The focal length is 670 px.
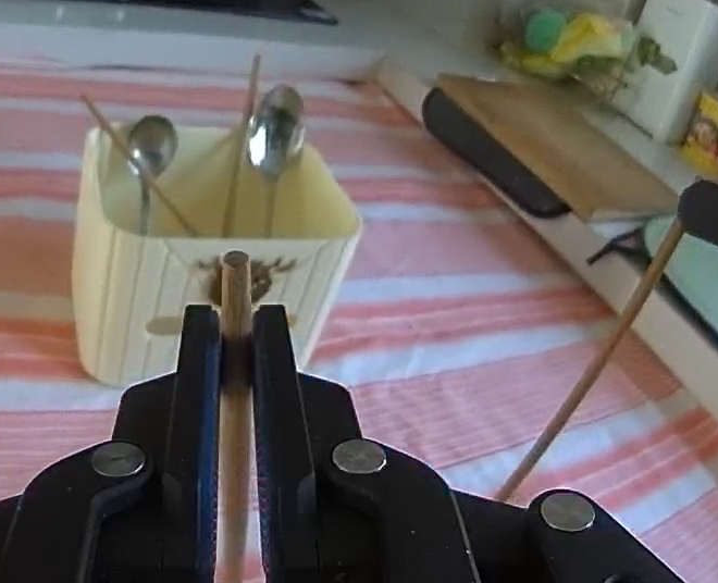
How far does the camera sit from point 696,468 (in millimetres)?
521

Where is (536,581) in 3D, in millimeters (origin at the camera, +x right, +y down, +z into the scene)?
(23, 37, 78)

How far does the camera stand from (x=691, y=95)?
0.998 meters

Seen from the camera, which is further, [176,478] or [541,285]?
[541,285]

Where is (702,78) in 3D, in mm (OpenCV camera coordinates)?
(593, -318, 988)

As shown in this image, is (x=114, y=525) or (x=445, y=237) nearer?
(x=114, y=525)

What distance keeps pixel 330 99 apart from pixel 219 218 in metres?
0.455

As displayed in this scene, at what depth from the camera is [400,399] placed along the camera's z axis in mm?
489

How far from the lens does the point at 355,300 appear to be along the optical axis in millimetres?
555

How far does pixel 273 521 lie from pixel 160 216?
0.384 m

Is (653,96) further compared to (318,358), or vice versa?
(653,96)

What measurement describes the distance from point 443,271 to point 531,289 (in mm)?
100

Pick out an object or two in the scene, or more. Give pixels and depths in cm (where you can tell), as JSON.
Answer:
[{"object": "cream utensil holder", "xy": [124, 260], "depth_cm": 34.4}, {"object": "single wooden chopstick", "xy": [231, 479]}]

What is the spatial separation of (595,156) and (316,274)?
53.6 cm

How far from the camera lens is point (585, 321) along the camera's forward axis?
2.118ft

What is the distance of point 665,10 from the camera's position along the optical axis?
965 millimetres

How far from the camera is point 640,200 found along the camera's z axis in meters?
0.736

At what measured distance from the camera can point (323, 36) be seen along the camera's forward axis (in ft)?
2.952
